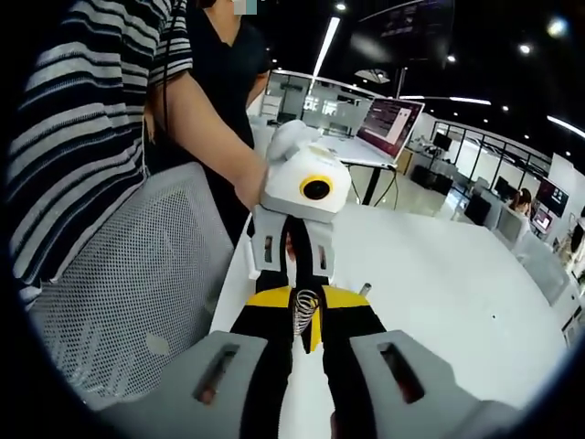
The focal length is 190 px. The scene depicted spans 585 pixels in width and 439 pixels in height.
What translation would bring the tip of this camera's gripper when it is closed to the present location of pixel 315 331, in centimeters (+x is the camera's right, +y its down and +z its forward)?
(0.8, 3.6, 1.1)

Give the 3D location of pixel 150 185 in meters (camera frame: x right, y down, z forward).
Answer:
(-0.180, -0.031, 0.179)

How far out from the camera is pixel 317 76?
4.483m

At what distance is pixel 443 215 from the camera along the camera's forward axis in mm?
2726

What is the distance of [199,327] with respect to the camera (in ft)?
0.694

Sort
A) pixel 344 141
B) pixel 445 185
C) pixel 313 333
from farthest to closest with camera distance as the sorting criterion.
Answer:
pixel 445 185 → pixel 344 141 → pixel 313 333

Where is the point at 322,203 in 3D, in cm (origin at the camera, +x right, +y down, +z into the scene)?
(1.9, -0.7, 16.8)

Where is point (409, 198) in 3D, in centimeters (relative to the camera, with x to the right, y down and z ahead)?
(193.6, -24.2, 308.2)

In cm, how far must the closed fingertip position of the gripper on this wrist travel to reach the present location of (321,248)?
6.4

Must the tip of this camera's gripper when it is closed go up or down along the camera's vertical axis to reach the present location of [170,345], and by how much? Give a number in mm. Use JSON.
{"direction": "down", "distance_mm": 97}

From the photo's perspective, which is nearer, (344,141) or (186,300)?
(186,300)

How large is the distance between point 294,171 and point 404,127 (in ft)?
2.006

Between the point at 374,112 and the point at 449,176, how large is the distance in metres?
4.669

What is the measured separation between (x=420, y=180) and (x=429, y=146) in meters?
1.013

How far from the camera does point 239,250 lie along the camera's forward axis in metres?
0.353

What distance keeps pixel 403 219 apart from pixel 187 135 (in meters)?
0.695

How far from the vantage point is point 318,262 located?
173 mm

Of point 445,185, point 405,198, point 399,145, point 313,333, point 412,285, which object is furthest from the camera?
point 445,185

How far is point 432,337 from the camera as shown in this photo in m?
0.224

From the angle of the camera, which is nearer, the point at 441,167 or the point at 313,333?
the point at 313,333

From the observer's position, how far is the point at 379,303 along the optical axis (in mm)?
296

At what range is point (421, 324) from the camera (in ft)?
0.833

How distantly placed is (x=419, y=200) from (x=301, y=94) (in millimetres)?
4018

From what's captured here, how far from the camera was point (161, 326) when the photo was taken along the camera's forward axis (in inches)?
5.88

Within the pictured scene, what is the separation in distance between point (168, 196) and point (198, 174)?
2.74 inches

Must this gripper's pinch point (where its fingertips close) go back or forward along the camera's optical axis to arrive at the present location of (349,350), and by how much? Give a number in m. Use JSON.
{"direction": "back", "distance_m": 0.072}

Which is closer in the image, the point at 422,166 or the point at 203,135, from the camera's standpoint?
the point at 203,135
